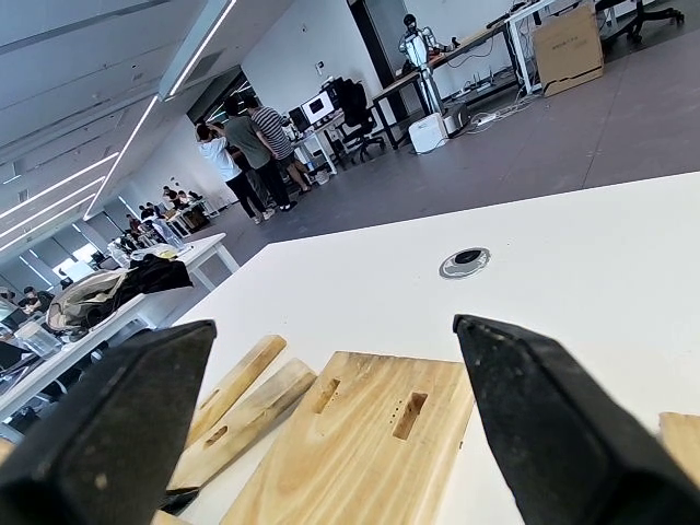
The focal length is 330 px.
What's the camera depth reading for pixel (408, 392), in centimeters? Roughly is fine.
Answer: About 21 cm
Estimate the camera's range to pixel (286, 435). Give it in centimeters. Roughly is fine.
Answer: About 23 cm
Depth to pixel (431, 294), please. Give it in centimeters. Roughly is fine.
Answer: About 34 cm
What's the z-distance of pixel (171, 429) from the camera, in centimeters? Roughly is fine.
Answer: About 7 cm
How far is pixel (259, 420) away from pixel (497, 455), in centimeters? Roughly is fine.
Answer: About 25 cm
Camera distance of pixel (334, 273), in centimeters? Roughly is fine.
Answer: About 51 cm
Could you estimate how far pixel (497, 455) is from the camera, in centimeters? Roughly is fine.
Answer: About 8 cm
